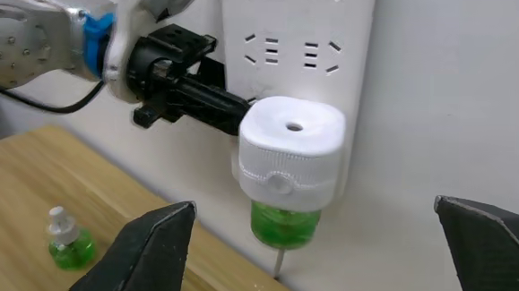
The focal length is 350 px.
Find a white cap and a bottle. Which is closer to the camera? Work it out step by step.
White cap: at (291, 138), depth ~ 18.6 cm
Bottle: at (73, 245), depth ~ 38.5 cm
Comparison: 18.6 < 38.5
Closer to the camera: white cap
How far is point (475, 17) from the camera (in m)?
0.192
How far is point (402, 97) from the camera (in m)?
0.233
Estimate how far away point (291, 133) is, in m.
0.190
